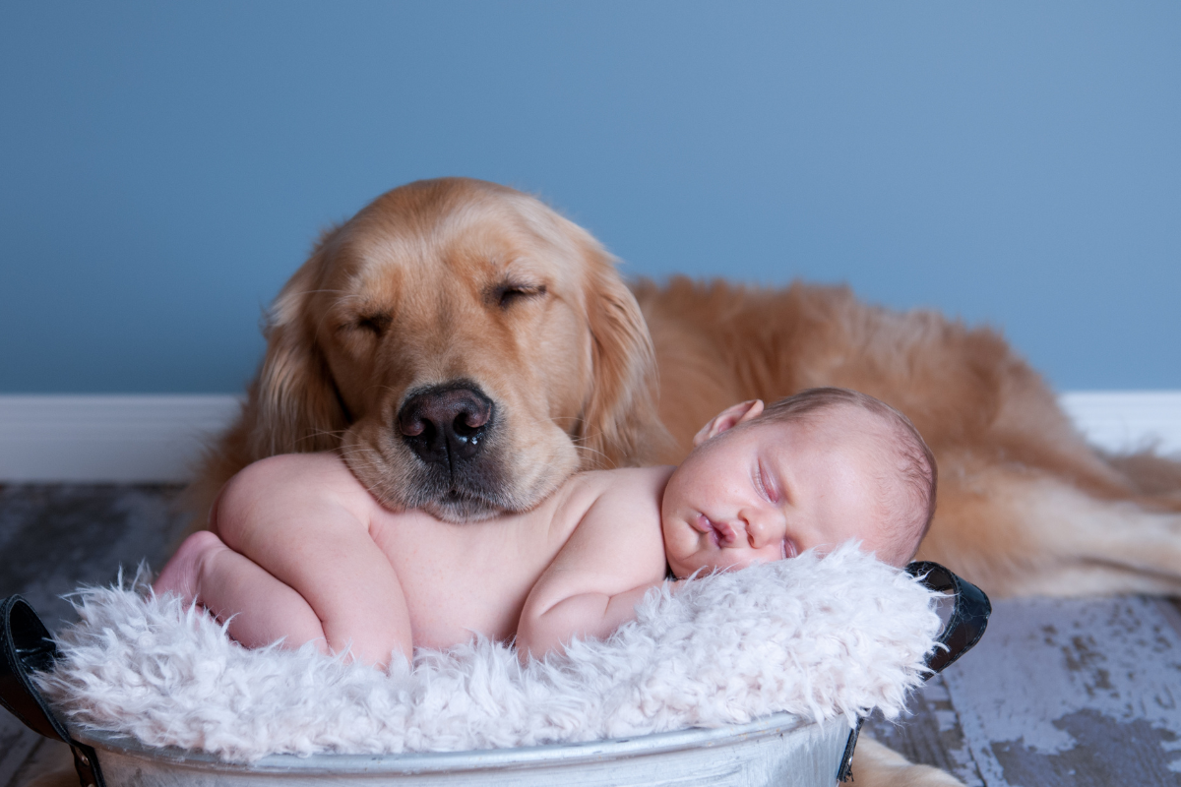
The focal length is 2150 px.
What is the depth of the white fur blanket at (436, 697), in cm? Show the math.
Opposite edges: (33, 675), (934, 635)
Actual span ≈ 35.0 cm
Span in pixels = √((934 - 33)² + (675 - 635)²) = 902 px
Distance = focal length · actual span / span in pixels = 2150 · 35.0 / 902 = 83.4 cm
